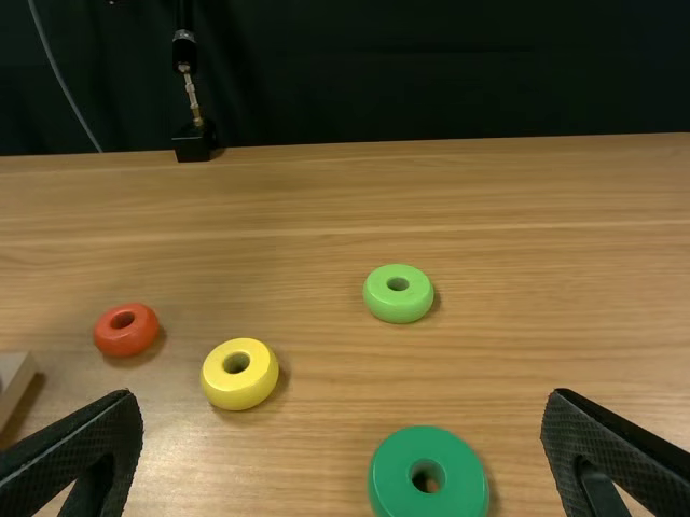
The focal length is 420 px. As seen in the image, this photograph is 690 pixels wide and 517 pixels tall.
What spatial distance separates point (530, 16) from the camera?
0.557 m

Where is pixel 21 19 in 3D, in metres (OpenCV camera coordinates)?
(-0.462, -0.352, 0.605)

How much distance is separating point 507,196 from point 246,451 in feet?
1.201

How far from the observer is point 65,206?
1.624 ft

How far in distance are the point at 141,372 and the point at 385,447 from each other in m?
0.177

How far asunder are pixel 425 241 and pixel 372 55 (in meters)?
0.348

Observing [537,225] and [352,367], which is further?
[537,225]

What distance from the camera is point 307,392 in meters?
0.267

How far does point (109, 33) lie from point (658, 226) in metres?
0.740

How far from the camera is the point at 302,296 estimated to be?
341 mm

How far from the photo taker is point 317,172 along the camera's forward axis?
1.722ft

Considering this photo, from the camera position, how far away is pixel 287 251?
39.4 centimetres

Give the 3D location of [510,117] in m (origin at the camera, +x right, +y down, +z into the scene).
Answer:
(0.261, -0.216, 0.630)

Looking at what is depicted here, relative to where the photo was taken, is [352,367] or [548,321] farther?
[548,321]

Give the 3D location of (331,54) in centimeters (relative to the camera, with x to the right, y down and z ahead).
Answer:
(-1.0, -29.9, 60.3)

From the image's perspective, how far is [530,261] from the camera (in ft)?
1.185

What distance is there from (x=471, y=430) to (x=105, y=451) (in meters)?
0.209

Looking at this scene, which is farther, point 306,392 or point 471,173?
point 471,173

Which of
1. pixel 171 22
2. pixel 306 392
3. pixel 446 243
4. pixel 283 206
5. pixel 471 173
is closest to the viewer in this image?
pixel 306 392

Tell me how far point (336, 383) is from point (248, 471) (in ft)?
0.242

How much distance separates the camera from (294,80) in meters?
0.627

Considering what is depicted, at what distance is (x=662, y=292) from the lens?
321 millimetres

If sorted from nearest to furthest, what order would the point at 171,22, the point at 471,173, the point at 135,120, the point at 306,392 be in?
the point at 306,392, the point at 471,173, the point at 171,22, the point at 135,120
